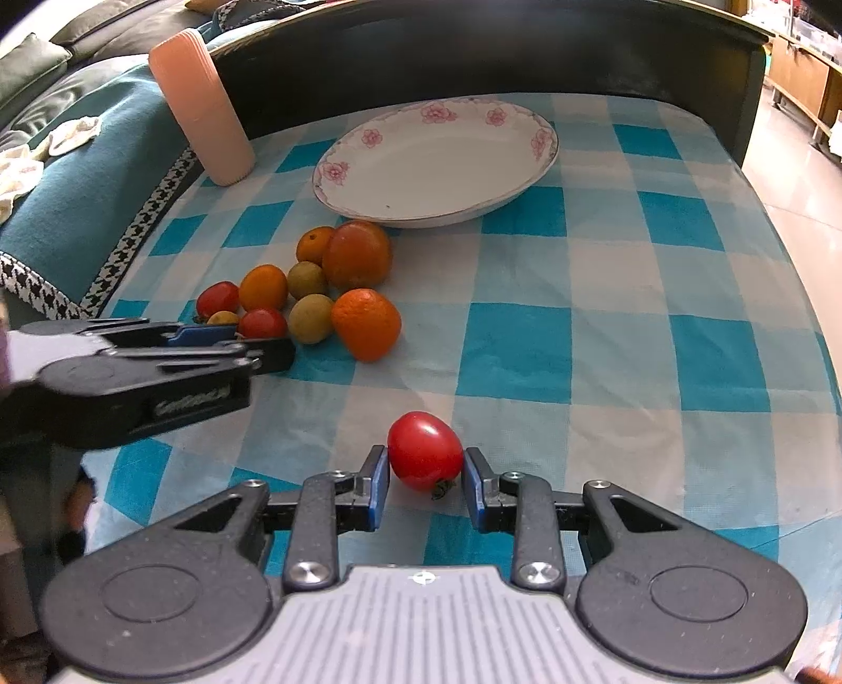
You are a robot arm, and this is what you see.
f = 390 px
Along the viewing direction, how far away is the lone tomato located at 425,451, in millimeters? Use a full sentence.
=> The depth of the lone tomato located at 425,451 is 131 mm.
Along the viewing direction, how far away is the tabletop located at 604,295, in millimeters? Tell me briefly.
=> The depth of the tabletop located at 604,295 is 198 mm.
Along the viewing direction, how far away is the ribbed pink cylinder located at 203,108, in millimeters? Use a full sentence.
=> The depth of the ribbed pink cylinder located at 203,108 is 276 mm.
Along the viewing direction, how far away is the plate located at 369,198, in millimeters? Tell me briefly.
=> The depth of the plate located at 369,198 is 272 mm.
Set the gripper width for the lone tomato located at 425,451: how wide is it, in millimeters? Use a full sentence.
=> A gripper closing on the lone tomato located at 425,451 needs an opening of about 30 mm.
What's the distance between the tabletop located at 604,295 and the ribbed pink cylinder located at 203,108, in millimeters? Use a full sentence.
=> The tabletop located at 604,295 and the ribbed pink cylinder located at 203,108 are 388 mm apart.
